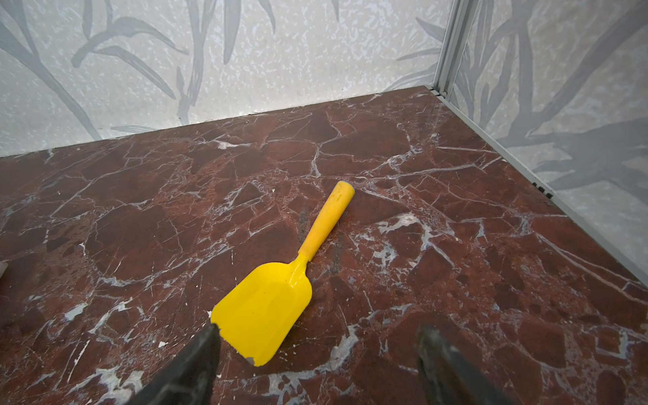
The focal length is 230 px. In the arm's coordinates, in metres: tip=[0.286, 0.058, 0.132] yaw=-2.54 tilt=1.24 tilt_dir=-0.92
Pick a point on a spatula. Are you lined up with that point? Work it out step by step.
Spatula: pixel (267, 316)
Spot straight below the gripper: (333, 386)
Gap right in the picture ≈ -0.057 m
Gap up in the picture ≈ 0.049 m
Picture right, in the arm's axes = (cos(yaw), sin(yaw)) = (cos(-2.54), sin(-2.54)) = (-0.824, -0.566)
Picture up, in the arm's axes = (-sin(yaw), cos(yaw)) = (0.566, -0.824)
Move = gap right * picture right + gap up * picture up = -0.057 * (-0.824, -0.566) + 0.049 * (0.566, -0.824) = (0.075, -0.008) m
New position = tip + move = (0.286, 0.058) + (0.075, -0.008) = (0.361, 0.050) m
Length of the move = sqrt(0.075^2 + (-0.008)^2) = 0.075 m
Lined up (within 0.02 m)? 0.075 >= 0.02, so no
